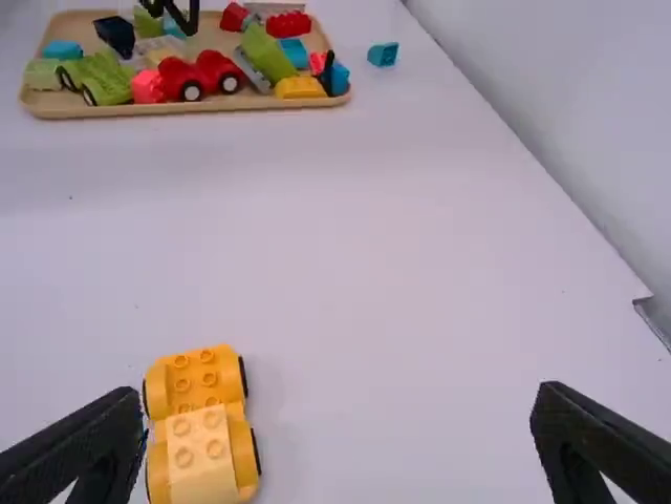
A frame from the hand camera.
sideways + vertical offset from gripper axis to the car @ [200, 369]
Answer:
It's 88 mm left and 106 mm down in the gripper's frame.
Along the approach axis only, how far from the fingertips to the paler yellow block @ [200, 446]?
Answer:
80 mm.
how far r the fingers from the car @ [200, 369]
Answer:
I estimate 192 mm.
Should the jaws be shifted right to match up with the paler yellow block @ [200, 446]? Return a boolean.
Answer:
false
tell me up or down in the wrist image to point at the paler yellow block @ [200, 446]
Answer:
Shift down.
